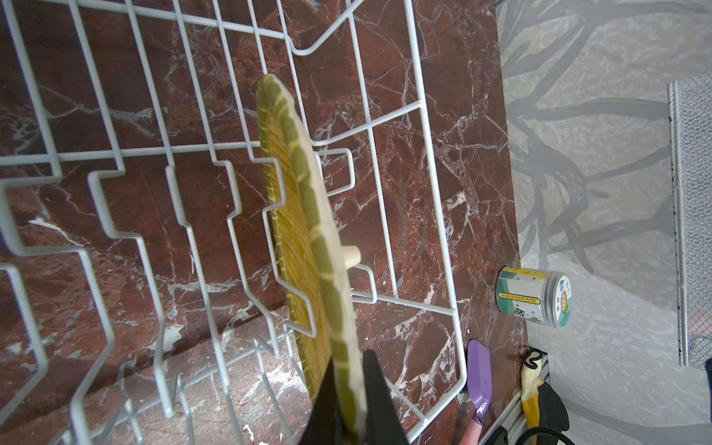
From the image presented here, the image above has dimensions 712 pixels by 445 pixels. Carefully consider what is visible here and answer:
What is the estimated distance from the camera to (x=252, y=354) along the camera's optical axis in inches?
8.46

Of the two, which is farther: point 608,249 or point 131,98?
point 608,249

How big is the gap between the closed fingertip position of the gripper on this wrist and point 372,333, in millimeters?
208

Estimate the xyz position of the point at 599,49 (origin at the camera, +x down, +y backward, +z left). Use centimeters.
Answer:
(-27.0, -41.9, -41.0)

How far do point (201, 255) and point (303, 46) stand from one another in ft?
0.669

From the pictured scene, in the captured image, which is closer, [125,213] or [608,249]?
[125,213]

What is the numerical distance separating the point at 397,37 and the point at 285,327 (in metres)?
0.342

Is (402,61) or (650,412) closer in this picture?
(402,61)

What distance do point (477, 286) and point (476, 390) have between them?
0.472ft

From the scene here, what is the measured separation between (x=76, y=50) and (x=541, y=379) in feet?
2.699

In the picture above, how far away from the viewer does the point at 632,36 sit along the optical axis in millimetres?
388

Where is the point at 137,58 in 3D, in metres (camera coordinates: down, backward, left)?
(-0.107, -0.174, 0.151)

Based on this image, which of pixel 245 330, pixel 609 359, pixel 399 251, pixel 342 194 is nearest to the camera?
pixel 245 330

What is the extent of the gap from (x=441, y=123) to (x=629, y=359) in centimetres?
54.0

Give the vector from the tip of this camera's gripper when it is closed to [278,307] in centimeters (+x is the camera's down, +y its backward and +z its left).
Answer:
(2.3, -13.3, 7.0)

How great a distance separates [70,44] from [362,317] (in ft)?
1.000

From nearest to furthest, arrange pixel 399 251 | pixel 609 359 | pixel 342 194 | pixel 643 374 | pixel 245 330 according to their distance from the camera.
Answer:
pixel 245 330, pixel 342 194, pixel 399 251, pixel 643 374, pixel 609 359

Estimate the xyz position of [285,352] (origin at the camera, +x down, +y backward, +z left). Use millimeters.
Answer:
(113, -231, 64)

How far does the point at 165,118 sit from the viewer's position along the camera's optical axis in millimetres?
183

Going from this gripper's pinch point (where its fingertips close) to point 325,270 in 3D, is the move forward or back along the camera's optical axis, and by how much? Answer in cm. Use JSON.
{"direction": "back", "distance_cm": 3.8}

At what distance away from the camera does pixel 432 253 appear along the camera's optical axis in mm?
353

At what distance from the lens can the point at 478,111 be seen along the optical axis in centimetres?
42.2

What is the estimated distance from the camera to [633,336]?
45.0cm

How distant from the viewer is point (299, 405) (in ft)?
0.782

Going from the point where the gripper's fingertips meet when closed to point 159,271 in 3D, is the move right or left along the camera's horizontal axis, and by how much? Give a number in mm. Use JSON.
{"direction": "left", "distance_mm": 141}

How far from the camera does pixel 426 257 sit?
346 mm

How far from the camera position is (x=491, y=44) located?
1.478 ft
